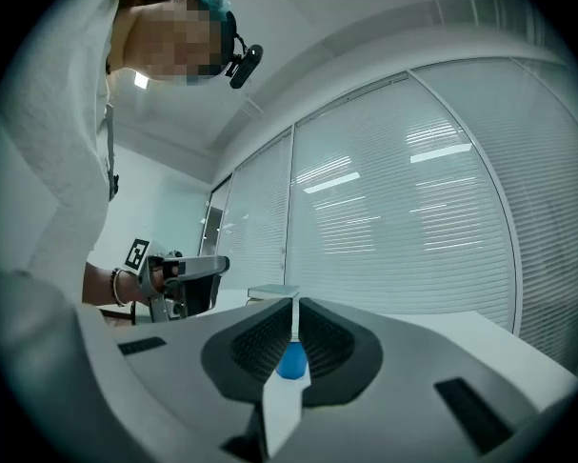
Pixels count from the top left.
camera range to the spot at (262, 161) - 1.41 m
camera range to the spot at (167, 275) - 0.20 m
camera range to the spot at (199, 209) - 2.33 m
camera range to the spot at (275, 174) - 1.18 m
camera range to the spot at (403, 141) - 0.54 m
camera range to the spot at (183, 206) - 2.15 m
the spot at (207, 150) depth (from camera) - 2.56 m
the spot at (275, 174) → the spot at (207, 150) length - 2.46 m
